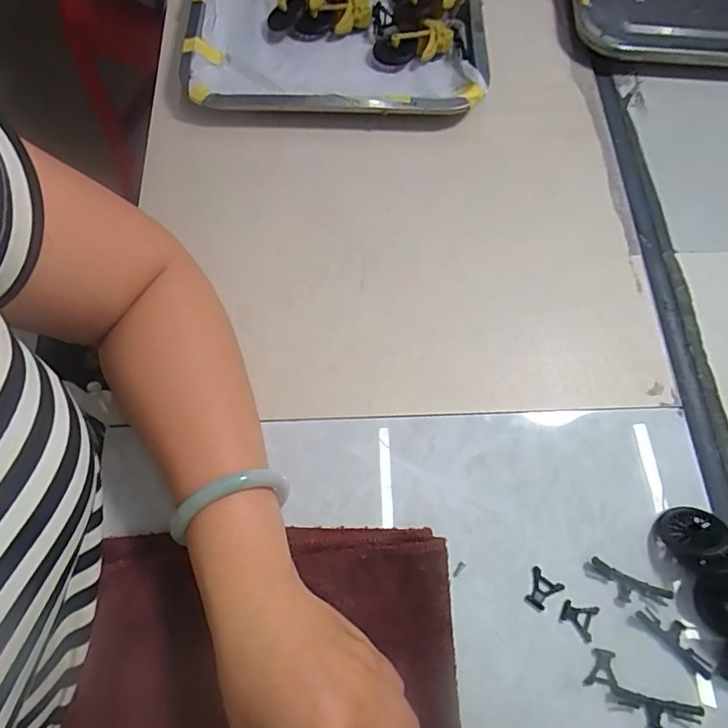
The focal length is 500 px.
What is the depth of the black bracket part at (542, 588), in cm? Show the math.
Opposite edges: (532, 566), (564, 589)
Real span ≈ 2.4 cm
Apparent span = √((564 - 532)² + (589 - 566)²) = 39 px
Depth = focal length · real span / apparent span = 500 · 2.4 / 39 = 30.8 cm
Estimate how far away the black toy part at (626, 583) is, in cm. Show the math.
Opposite edges: (590, 560), (673, 598)
Real span ≈ 5.7 cm
Apparent span = √((673 - 590)² + (598 - 560)²) = 91 px
Depth = focal length · real span / apparent span = 500 · 5.7 / 91 = 31.3 cm
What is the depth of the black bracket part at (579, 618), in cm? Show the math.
Opposite edges: (596, 606), (586, 643)
Real span ≈ 2.3 cm
Apparent span = √((596 - 586)² + (643 - 606)²) = 38 px
Depth = focal length · real span / apparent span = 500 · 2.3 / 38 = 30.3 cm
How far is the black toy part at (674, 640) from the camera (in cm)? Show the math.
Opposite edges: (641, 610), (710, 679)
Real span ≈ 5.9 cm
Apparent span = √((710 - 641)² + (679 - 610)²) = 98 px
Depth = focal length · real span / apparent span = 500 · 5.9 / 98 = 30.1 cm
